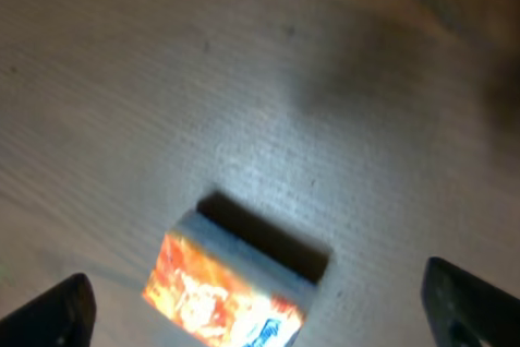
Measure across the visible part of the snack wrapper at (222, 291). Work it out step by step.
Actual size ≈ 7.0 cm
Opposite edges: (160, 253), (293, 336)
Size in pixels = √((293 - 160)² + (336 - 253)²) = 157 px
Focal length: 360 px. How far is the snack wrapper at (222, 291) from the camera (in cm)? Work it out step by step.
Depth = focal length × actual size / size in pixels = 360 × 7.0 / 157 = 16.1 cm
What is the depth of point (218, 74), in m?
0.157
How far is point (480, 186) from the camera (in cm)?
13.3
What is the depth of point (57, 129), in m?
0.205
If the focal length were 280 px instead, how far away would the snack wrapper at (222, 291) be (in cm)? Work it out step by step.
Depth = focal length × actual size / size in pixels = 280 × 7.0 / 157 = 12.5 cm
